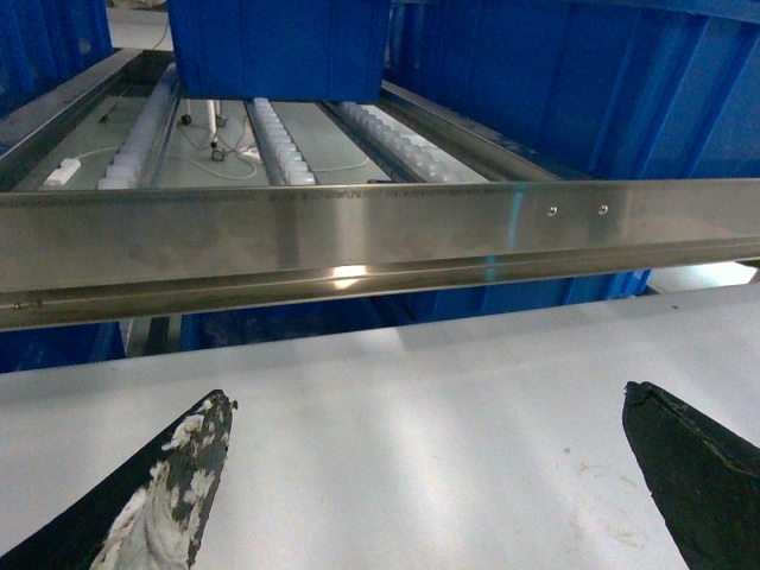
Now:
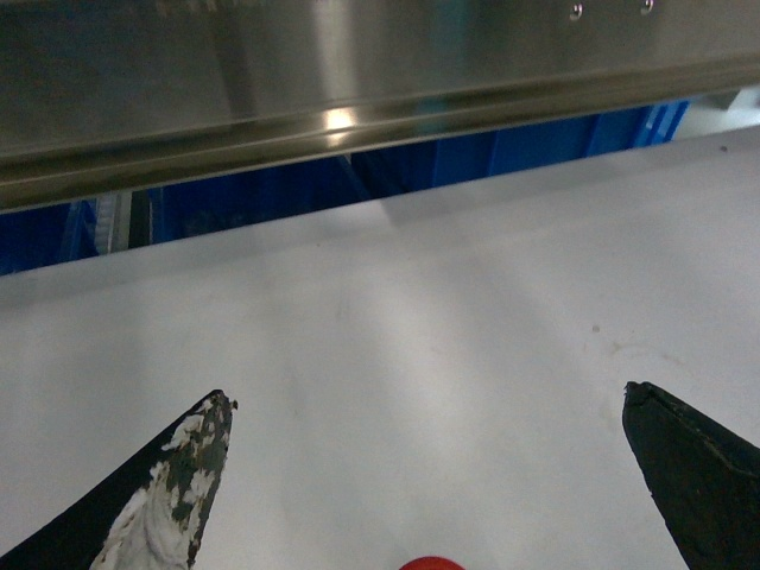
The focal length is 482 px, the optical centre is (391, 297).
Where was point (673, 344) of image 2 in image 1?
[631, 468]
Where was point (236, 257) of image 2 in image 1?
[278, 365]
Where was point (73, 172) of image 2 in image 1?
[179, 295]
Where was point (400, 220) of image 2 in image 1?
[412, 346]
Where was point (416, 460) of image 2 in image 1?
[417, 548]
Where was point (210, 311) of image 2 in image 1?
[255, 409]
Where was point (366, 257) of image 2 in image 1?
[383, 374]
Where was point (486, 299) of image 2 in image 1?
[478, 418]
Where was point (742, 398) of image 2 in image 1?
hidden
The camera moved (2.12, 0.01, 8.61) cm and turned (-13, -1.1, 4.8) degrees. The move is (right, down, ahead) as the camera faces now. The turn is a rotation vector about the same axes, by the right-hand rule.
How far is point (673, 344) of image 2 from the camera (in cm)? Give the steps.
Match in image 1: (631, 468)
Lens distortion: small
Corrected for the turn = (631, 468) rotated by (13, 1.1, -4.8) degrees = (639, 334)
Disparity in x = 639 - 673 = -34 px
Pixels from centre = 639 - 391 = 248 px
Depth = (focal length * move right - pixels from centre * move ahead) / disparity = (482 * 2.12 - 248 * 8.61) / (-34) = (1021.84 - 2135.28) / (-34) = -1113.44 / (-34) = 32.7 cm
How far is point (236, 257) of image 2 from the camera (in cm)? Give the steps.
Match in image 1: (278, 365)
Lens distortion: small
Corrected for the turn = (278, 365) rotated by (13, 1.1, -4.8) degrees = (290, 264)
Disparity in x = 290 - 236 = 54 px
Pixels from centre = 290 - 391 = -101 px
Depth = (focal length * move right - pixels from centre * move ahead) / disparity = (482 * 2.12 - (-101) * 8.61) / 54 = (1021.84 - (-869.61)) / 54 = 1891.45 / 54 = 35.0 cm
